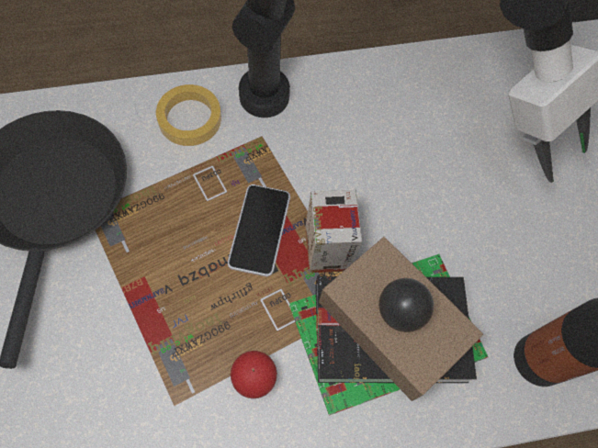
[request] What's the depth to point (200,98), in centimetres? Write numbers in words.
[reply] ninety-nine centimetres
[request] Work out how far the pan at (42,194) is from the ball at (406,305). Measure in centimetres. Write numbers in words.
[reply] fifty-nine centimetres
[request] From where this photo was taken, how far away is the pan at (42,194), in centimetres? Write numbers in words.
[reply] ninety-two centimetres
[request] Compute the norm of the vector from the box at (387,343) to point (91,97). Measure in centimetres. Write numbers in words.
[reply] sixty-four centimetres
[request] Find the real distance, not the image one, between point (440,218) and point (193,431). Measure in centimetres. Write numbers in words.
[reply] forty-nine centimetres
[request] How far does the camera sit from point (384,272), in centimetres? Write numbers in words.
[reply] seventy-eight centimetres
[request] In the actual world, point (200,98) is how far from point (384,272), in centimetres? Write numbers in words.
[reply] forty-four centimetres
